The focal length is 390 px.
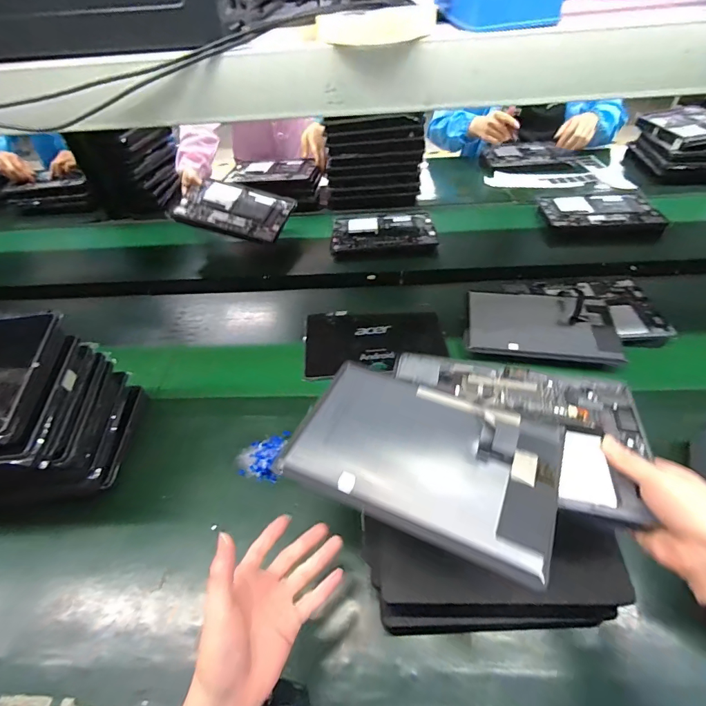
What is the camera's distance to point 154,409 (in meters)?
0.650

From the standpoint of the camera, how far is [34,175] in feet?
4.030

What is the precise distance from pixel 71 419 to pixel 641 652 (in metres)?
0.697

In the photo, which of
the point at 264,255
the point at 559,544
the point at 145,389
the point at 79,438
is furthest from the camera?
the point at 264,255

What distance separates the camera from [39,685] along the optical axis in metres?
0.418

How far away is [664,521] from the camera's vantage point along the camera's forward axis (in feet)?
1.044

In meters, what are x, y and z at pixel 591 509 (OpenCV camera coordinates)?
(0.209, 0.137, 0.342)

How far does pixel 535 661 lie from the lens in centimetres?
40.4

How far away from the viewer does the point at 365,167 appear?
105.0cm

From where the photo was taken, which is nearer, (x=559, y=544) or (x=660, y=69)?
(x=660, y=69)

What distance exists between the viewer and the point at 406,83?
0.326 meters

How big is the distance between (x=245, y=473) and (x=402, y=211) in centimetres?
79.3

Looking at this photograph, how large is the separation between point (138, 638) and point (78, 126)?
52.9 cm

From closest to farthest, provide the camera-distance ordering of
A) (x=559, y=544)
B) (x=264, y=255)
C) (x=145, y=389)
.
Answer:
(x=559, y=544) → (x=145, y=389) → (x=264, y=255)

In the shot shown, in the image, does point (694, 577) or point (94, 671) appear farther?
point (94, 671)

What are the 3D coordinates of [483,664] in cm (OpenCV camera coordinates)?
(13.8, 32.9, 41.2)

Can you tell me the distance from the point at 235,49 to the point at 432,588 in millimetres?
510

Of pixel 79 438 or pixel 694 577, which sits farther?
pixel 79 438

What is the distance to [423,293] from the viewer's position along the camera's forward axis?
0.946 metres

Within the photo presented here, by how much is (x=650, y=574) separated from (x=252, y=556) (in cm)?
44.2

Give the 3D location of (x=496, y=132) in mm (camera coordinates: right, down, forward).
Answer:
(423, -651, 1151)

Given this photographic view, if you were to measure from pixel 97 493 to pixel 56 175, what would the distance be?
113.4 centimetres

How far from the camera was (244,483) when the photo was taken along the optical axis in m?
0.557
